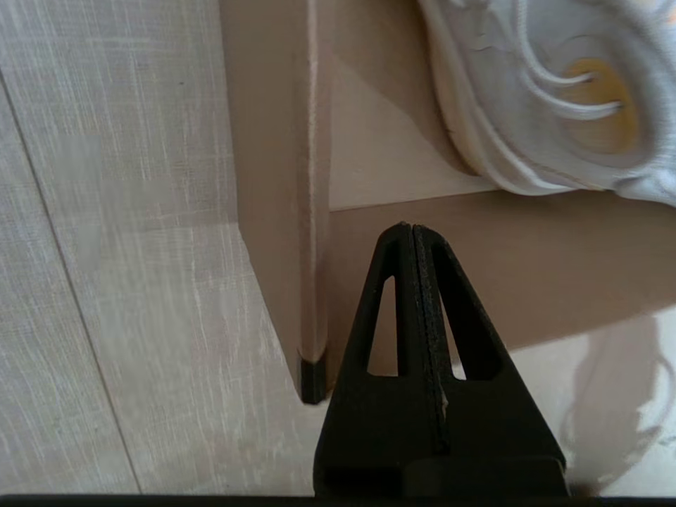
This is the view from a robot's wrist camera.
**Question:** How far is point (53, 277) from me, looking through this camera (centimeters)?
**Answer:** I'd estimate 23.0cm.

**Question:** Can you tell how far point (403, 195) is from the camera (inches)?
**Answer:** Approximately 8.4in.

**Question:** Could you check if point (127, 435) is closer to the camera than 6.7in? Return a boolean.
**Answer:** false

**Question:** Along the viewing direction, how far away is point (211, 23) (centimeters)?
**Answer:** Close to 20.3cm.

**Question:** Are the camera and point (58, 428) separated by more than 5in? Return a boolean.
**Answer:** true

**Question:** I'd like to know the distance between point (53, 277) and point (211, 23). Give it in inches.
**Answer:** About 5.5in apart.

